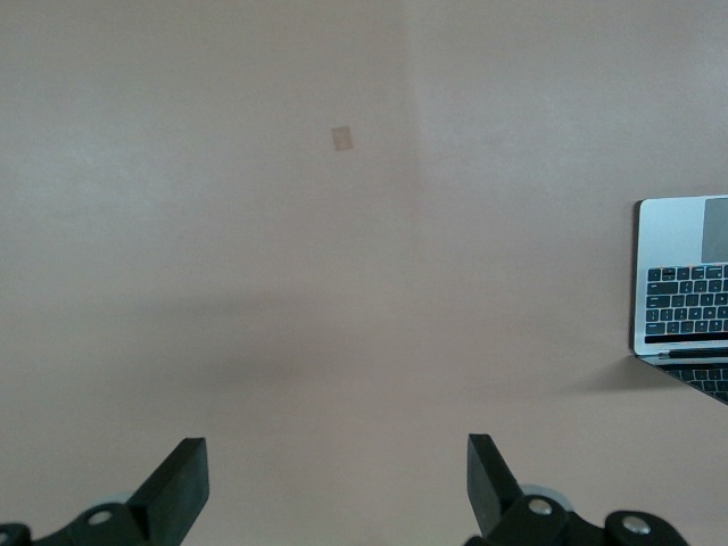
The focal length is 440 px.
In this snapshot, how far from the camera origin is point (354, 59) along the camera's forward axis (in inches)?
21.78

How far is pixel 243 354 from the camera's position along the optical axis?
0.615m

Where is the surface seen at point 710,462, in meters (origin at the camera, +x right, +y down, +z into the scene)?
(0.488, 0.263, 0.623)

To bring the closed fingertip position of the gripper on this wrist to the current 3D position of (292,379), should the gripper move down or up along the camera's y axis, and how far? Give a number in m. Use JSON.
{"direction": "down", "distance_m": 0.080}

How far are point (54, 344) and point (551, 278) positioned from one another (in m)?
0.699

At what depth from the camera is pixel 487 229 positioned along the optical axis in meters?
0.581

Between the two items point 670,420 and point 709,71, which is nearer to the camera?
point 709,71

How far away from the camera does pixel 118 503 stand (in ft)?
0.354

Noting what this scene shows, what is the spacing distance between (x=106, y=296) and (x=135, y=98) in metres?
0.269

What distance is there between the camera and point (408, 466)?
0.635m

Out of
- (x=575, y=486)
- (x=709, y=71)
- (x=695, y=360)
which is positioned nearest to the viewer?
(x=709, y=71)

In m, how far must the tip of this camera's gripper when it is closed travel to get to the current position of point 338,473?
0.526

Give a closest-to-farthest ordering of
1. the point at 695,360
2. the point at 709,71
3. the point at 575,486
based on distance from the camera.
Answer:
the point at 709,71, the point at 695,360, the point at 575,486

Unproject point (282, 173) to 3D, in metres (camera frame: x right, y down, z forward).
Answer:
(-0.111, -0.137, 0.577)

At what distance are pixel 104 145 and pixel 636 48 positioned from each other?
27.22 inches

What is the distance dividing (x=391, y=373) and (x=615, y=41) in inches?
20.17

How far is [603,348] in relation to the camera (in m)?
0.602

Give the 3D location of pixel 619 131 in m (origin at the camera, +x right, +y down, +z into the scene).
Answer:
(0.322, -0.187, 0.558)

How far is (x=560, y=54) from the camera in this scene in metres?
0.546

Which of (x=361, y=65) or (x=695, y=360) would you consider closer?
(x=361, y=65)

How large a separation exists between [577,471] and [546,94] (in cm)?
52.1

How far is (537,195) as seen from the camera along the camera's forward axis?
573 mm

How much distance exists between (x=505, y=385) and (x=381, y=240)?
10.45 inches

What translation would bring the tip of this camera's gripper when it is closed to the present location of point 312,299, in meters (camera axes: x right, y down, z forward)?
(-0.065, -0.033, 0.437)

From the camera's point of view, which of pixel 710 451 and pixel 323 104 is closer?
pixel 323 104

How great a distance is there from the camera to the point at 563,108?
21.88 inches

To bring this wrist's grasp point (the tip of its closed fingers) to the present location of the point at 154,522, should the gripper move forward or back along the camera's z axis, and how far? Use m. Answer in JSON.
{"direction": "back", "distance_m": 0.050}
